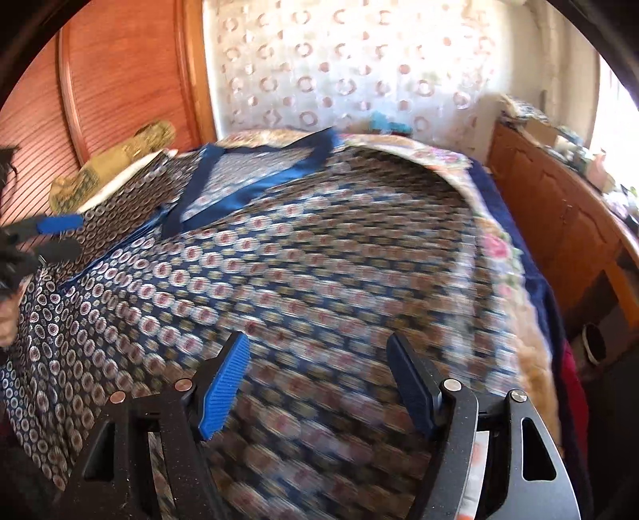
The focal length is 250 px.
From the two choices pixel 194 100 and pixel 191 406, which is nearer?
pixel 191 406

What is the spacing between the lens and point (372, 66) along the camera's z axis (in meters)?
1.43

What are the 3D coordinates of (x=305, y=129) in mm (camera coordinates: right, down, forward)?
(-106, -1291, 1943)

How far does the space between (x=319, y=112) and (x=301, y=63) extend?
19.38 inches

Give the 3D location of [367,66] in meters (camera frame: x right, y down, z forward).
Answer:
(0.405, -1.668, 1.440)

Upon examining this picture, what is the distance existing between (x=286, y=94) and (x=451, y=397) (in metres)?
2.33

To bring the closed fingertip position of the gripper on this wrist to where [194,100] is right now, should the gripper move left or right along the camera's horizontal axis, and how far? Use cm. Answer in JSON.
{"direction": "left", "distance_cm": 75.0}

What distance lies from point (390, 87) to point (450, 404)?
7.288ft

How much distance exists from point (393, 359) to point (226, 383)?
67 millimetres

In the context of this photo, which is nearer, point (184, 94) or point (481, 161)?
point (184, 94)

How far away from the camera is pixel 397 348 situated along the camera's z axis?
0.09m

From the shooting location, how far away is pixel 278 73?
5.193 ft

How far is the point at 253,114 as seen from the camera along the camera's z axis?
1.90m

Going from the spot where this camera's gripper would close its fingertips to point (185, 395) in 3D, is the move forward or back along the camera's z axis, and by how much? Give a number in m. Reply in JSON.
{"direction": "back", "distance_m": 0.065}

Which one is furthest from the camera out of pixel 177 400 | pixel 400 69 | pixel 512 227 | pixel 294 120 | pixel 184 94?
pixel 294 120

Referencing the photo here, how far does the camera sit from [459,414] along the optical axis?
54 millimetres

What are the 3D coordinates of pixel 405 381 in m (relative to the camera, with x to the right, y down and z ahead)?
(0.033, 0.040, 0.081)

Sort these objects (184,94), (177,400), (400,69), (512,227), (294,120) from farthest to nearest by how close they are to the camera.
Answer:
(294,120) > (400,69) > (184,94) > (512,227) > (177,400)

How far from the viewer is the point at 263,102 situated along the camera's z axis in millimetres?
1807

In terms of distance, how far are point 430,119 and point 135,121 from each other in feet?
6.81

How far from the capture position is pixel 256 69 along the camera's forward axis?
156.5 cm

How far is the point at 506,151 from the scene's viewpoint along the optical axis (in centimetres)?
135.7

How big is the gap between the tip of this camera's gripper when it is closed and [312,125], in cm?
223.2

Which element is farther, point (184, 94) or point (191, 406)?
point (184, 94)

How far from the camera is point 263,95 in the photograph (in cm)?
175.0

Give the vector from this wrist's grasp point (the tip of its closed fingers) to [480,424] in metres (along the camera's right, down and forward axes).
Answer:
(0.052, 0.013, -0.074)

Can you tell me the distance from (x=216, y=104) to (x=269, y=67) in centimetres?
65.3
